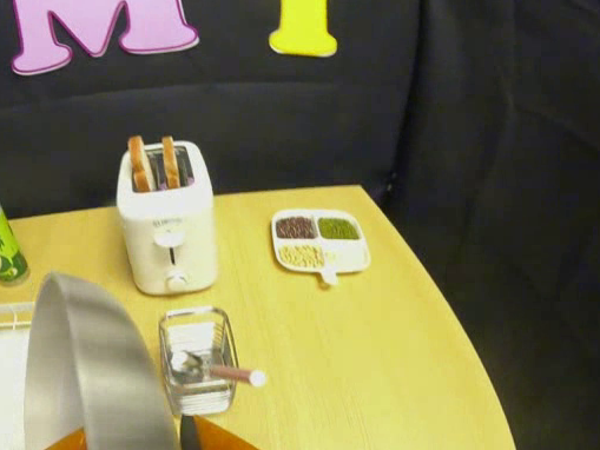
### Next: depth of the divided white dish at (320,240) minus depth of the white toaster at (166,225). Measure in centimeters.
19.1 centimetres

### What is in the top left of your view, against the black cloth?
A pink letter M

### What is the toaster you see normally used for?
It is used for browning slices of bread.

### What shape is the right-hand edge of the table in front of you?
Curved

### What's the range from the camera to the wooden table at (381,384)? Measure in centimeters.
42.1 centimetres

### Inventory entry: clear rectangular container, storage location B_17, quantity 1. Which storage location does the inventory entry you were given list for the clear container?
The clear container's storage location is B_17.

